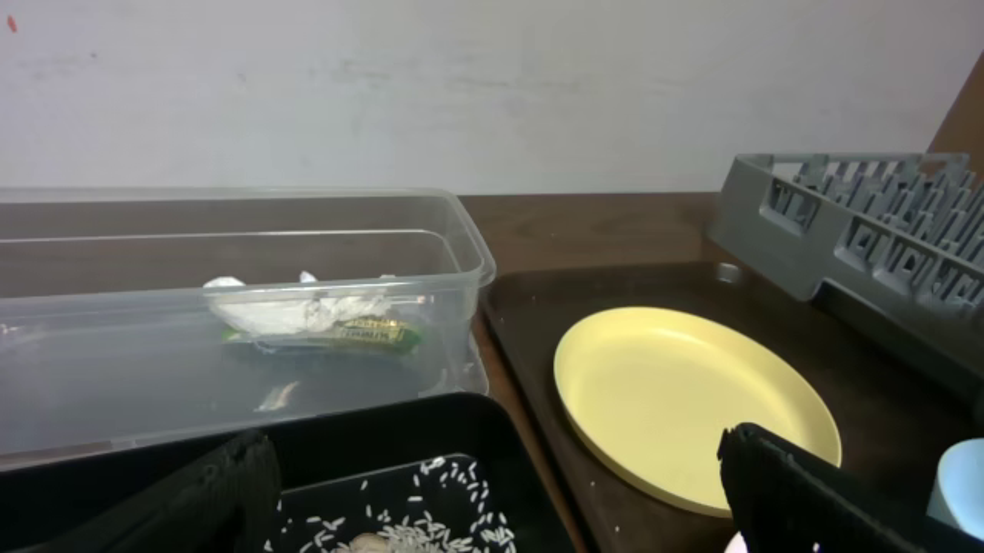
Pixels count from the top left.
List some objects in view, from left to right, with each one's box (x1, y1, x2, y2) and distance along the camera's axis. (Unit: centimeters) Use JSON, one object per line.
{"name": "clear plastic container", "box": [0, 189, 495, 461], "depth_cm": 23.6}
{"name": "black tray", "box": [0, 393, 573, 553], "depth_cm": 26.9}
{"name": "white crumpled tissue", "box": [204, 272, 391, 336], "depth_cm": 26.4}
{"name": "green plastic wrapper", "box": [223, 316, 423, 355], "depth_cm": 28.7}
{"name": "dark brown tray", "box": [483, 263, 975, 553], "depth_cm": 35.6}
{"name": "yellow plate", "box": [555, 307, 841, 516], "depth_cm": 35.2}
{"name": "gray dish rack", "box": [709, 154, 984, 422], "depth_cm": 41.0}

